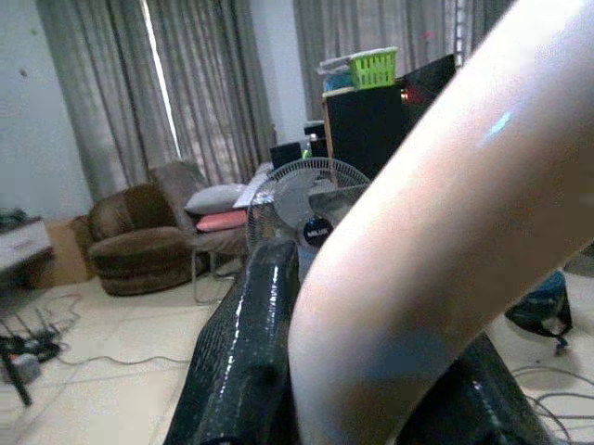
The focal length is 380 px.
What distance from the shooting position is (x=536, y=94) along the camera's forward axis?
54 mm

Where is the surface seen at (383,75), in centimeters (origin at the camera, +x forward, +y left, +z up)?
(120.4, -27.6, 45.6)

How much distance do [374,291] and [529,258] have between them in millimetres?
25

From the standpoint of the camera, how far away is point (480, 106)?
0.058 meters

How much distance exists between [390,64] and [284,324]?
4.174ft

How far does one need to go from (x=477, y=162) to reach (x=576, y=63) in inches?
0.71

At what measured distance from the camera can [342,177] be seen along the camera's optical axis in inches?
44.05

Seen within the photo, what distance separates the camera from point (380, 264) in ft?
0.209

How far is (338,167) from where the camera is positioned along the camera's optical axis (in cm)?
111.7

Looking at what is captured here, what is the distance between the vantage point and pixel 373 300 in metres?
0.064

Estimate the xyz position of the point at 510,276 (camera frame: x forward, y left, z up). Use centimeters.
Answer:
(6.1, -3.5, -1.0)

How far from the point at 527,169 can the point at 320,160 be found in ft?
3.525

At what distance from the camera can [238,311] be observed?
6.4 cm

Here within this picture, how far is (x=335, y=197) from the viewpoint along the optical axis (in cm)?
111.0

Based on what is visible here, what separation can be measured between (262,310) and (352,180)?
1.072m

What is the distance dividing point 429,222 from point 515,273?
0.017 metres

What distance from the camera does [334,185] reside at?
44.13 inches

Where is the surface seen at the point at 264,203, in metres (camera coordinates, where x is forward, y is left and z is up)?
(1.115, 0.099, 0.042)
